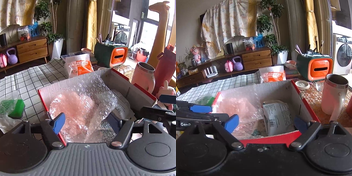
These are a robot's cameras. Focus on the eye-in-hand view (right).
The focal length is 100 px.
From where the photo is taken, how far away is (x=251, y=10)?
146.7 cm

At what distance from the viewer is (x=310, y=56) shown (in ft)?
1.545

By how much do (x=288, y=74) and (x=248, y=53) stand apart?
4.126 ft

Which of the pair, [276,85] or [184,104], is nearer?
[184,104]

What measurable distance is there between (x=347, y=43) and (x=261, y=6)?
69.98 inches

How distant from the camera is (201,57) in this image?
1.816 meters

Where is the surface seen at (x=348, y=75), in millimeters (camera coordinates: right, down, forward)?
(1838, -301, 1607)

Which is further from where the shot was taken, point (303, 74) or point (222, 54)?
point (222, 54)

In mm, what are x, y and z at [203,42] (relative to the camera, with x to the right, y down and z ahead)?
(-1203, -911, 1602)

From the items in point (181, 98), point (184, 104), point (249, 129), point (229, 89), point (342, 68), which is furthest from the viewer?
point (342, 68)

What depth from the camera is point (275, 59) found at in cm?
177.1

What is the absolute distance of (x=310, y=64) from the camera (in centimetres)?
45.8

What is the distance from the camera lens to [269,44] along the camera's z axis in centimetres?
181.4

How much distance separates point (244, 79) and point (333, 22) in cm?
165.2

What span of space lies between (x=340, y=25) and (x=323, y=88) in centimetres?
195.1

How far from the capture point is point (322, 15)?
1073 millimetres

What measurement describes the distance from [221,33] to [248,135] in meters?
1.924

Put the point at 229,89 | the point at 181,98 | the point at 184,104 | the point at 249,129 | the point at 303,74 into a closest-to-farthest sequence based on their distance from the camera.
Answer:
the point at 184,104
the point at 249,129
the point at 229,89
the point at 303,74
the point at 181,98

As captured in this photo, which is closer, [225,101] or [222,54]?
[225,101]

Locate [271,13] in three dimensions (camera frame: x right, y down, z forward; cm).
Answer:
(12.6, -131.7, 141.2)

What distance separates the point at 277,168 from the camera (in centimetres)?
3.4

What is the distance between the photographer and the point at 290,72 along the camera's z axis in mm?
576

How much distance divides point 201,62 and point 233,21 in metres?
1.061
